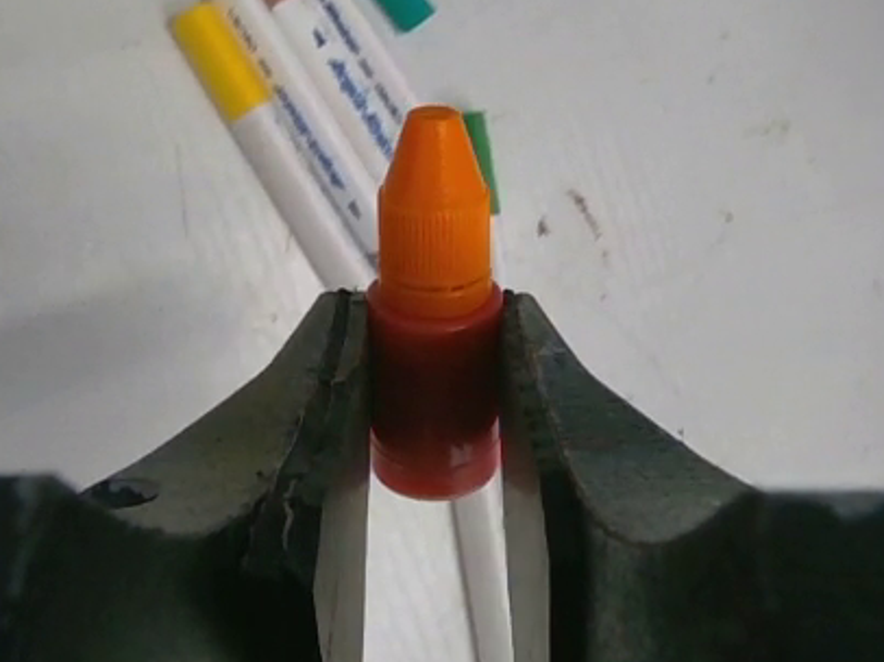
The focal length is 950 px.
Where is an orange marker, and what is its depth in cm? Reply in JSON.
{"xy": [434, 297], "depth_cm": 12.5}
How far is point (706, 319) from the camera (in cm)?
30.5
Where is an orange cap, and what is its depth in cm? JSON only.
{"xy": [434, 190], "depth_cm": 12.2}
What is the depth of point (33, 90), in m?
0.228
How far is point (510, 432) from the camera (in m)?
0.125
